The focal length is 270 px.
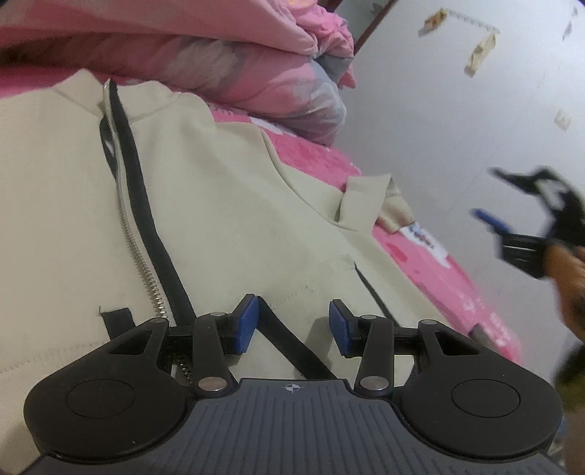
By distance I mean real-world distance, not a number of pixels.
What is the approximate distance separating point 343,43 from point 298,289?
0.78 meters

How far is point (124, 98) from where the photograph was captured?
21.0cm

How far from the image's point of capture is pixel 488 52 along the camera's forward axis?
96.4 cm

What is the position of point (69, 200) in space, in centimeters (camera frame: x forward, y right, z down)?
(11.9, -13.0, -2.3)

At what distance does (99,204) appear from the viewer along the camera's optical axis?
133mm

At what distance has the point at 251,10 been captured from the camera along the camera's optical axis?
0.28 m

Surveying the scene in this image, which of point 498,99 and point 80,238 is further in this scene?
point 498,99

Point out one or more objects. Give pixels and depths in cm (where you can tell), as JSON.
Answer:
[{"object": "bed", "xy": [431, 256]}, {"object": "pink quilt", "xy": [219, 55], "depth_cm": 38.5}, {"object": "cream zip jacket", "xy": [227, 205], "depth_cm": 20.6}]

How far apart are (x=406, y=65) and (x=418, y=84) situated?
185mm

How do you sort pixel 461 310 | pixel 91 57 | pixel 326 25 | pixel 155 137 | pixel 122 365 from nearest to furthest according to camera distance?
1. pixel 122 365
2. pixel 155 137
3. pixel 91 57
4. pixel 461 310
5. pixel 326 25

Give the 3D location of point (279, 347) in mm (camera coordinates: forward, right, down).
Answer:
(133, -7, 55)

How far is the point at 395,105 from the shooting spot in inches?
56.39

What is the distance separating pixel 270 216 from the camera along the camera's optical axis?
0.726 ft

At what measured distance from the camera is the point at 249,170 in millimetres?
264

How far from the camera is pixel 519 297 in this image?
955 mm

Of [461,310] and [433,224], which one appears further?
[433,224]

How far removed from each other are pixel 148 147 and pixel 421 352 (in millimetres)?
237

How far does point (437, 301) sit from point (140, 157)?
1.291 ft
